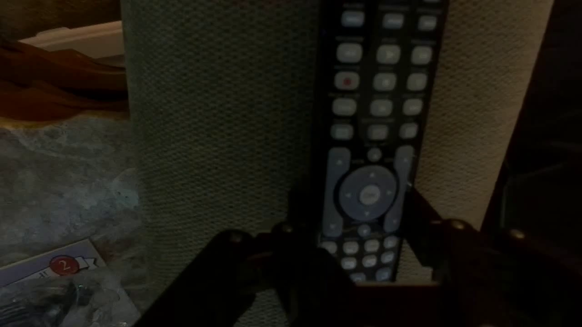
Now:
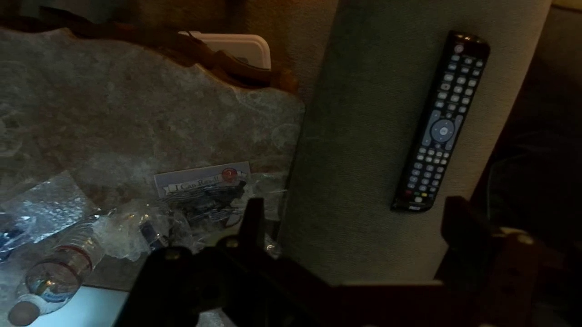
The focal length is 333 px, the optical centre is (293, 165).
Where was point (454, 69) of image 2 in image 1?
[362, 24]
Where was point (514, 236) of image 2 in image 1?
on the gripper
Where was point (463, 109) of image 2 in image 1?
[410, 129]
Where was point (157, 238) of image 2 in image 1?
out of view
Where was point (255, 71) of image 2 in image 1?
[110, 78]
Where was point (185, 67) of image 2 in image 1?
out of view
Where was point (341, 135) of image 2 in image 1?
[167, 213]
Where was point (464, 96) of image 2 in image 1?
[407, 97]
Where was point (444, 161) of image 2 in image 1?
[387, 256]
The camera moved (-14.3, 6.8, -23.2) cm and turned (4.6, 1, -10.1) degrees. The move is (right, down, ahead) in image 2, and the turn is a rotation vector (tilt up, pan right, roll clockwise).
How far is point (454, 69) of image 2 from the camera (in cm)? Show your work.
Same point in image 1: (362, 24)
Lens distortion: small
With the camera's turn undone = (362, 24) rotated by (-4.6, -1, 10.1) degrees = (375, 68)
Shift in x = 375 - 454 = -79 px
Pixels from centre = 375 - 293 = 82 px
Depth = (focal length × move right - pixels from centre × move ahead) / shift = (333 × (-14.3) - 82 × (-23.2)) / (-79) = (-4761.9 - (-1902.4)) / (-79) = -2859.5 / (-79) = 36.2 cm
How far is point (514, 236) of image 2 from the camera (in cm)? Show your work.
Same point in image 1: it moves with the camera, so can't triangulate
Depth by eye ≈ 12.1 cm
